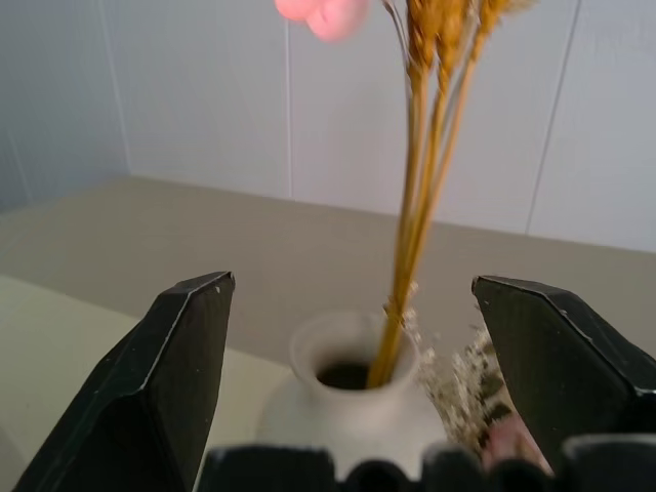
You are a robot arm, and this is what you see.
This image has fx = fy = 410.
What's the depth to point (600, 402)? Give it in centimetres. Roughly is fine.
That's 6 cm.

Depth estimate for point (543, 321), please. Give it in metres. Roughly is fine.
0.08 m.

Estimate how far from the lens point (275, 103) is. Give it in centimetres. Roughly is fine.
The camera is 69 cm from point (275, 103).

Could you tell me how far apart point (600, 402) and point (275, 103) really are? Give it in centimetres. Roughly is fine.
Approximately 69 cm.

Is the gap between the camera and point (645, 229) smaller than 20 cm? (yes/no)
No.

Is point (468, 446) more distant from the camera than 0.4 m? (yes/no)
No.

